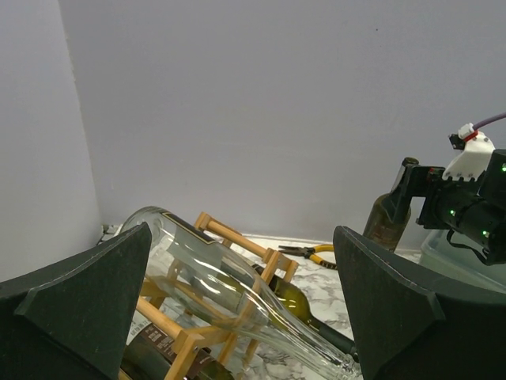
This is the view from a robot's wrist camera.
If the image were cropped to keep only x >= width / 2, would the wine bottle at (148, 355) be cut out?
yes

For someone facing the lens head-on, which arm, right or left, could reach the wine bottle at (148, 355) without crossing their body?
right

